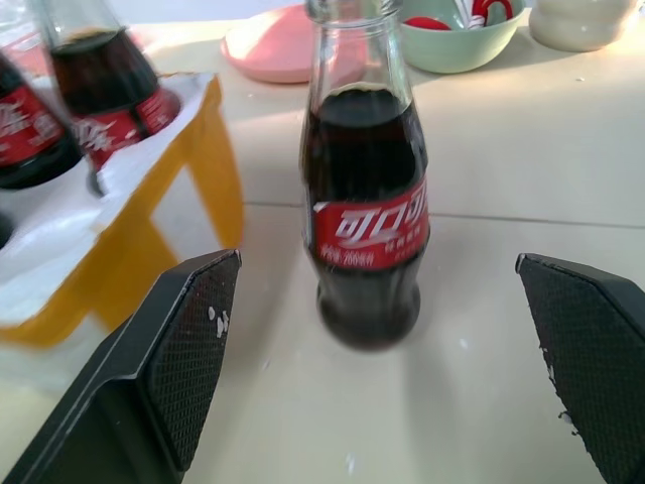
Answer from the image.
1. Of the sixth red-labelled bottle at (367, 192) and pixel (246, 241), which is a longer way from the camera?
Pixel (246, 241).
2. Of pixel (463, 83) and pixel (395, 56), which is a longer way from the camera?
Pixel (463, 83).
3. Of pixel (178, 87) and pixel (163, 297), which is a longer way from the camera?
Pixel (178, 87).
4. Of pixel (238, 219) and pixel (436, 360), which is a longer way from the camera?
Pixel (238, 219).
5. Estimate the distance that separates the sixth red-labelled bottle at (367, 192) and pixel (436, 360). Give it in m.
0.113 m.
